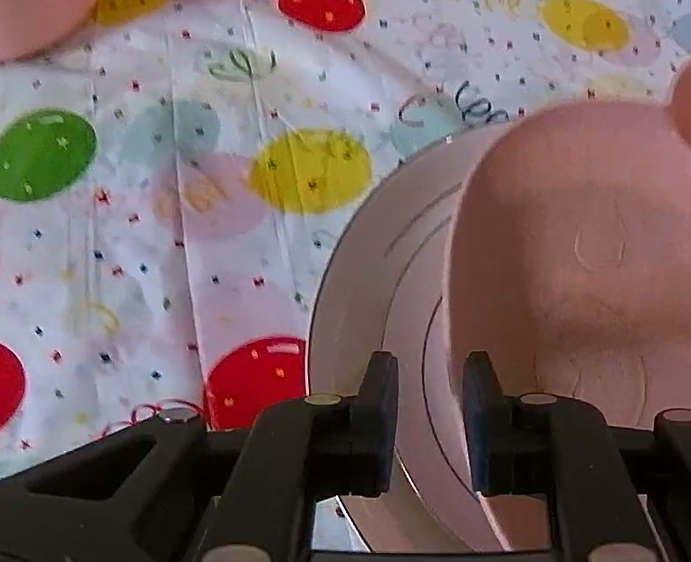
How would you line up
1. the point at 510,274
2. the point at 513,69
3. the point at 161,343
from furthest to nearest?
the point at 513,69 → the point at 161,343 → the point at 510,274

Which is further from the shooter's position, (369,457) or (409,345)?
(409,345)

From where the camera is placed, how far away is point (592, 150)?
0.218 meters

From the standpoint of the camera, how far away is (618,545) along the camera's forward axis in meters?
0.061

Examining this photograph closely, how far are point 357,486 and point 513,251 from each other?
12.8 cm

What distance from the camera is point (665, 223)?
0.718ft

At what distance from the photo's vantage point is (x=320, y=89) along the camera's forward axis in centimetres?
28.0

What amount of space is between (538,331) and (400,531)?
78mm

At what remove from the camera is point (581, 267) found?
21.5 centimetres

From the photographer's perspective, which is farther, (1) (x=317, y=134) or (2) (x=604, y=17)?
(2) (x=604, y=17)

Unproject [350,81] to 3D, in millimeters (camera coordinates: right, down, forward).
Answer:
(1, -88, 282)

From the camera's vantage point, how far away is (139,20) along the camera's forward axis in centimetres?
28.6

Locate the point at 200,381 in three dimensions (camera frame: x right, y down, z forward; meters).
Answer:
(-0.050, 0.035, 0.223)

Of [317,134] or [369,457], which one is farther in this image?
[317,134]

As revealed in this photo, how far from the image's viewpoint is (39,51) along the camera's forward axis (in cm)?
27.5

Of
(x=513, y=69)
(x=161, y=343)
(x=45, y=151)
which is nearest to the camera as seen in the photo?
(x=161, y=343)

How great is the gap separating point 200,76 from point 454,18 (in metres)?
0.129

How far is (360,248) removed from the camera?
216 mm

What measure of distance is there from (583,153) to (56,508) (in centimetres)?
20.2

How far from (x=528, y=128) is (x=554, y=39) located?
12.8 cm

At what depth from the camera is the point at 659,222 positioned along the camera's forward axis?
0.219 metres

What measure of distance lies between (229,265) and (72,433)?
0.085 meters

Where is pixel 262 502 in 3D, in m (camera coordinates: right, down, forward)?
(-0.010, 0.026, 0.074)
